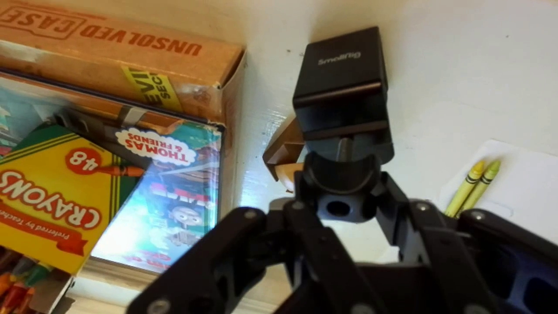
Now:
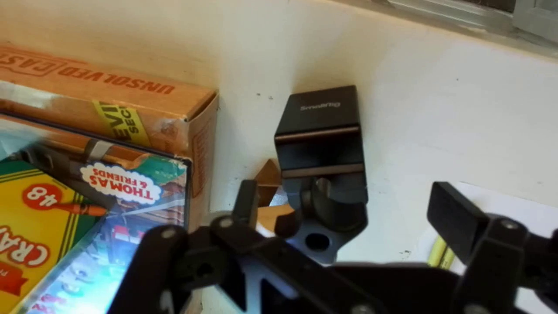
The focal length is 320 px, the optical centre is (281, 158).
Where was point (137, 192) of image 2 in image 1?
[172, 155]
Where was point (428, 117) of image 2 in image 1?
[469, 75]
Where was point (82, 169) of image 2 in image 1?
[117, 133]
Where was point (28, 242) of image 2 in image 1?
[80, 207]
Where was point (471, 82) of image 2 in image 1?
[523, 38]
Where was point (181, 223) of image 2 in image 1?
[216, 183]
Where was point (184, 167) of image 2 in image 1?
[218, 134]
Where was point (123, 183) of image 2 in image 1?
[158, 147]
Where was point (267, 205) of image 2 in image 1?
[294, 161]
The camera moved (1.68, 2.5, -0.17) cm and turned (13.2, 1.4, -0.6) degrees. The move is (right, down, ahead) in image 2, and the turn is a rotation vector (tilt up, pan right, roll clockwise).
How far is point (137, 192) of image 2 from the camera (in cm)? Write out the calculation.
In image 1: (172, 155)
Lens distortion: small
Corrected for the turn = (172, 155) rotated by (-13.2, -1.4, 0.6) degrees = (160, 229)
Parallax in y = 229 − 192 = 37 px
Pixels from centre = 229 − 158 = 71 px
Depth = (focal length × move down − pixels from centre × move ahead) ÷ parallax = (320 × 2.5 − 71 × (-0.17)) ÷ 37 = (800 − (-12.07)) ÷ 37 = 812.07 ÷ 37 = 21.9 cm
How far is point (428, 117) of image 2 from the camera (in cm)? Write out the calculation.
In image 1: (469, 75)
Lens distortion: small
Corrected for the turn = (469, 75) rotated by (-13.2, -1.4, 0.6) degrees = (453, 153)
Parallax in y = 153 − 117 = 36 px
Pixels from centre = 153 − 158 = -5 px
Depth = (focal length × move down − pixels from centre × move ahead) ÷ parallax = (320 × 2.5 − (-5) × (-0.17)) ÷ 36 = (800 − 0.85) ÷ 36 = 799.15 ÷ 36 = 22.2 cm
